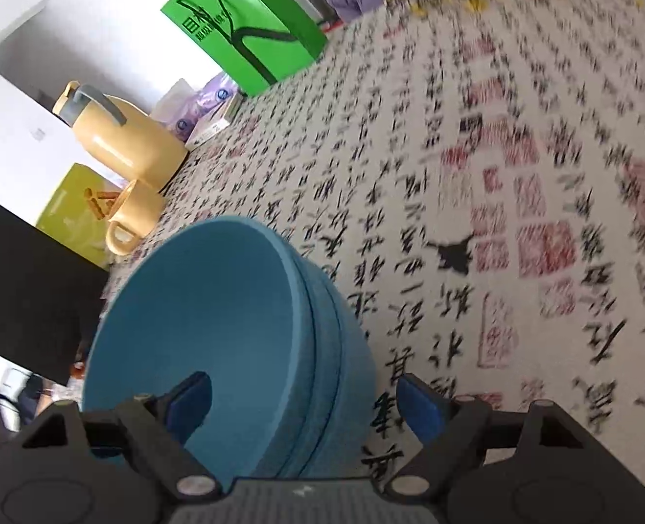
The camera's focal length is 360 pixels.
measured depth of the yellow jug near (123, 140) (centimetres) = 63.1
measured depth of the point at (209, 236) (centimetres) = 17.0
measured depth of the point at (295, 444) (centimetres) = 9.8
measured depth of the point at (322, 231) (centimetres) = 30.9
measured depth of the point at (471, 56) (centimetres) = 31.7
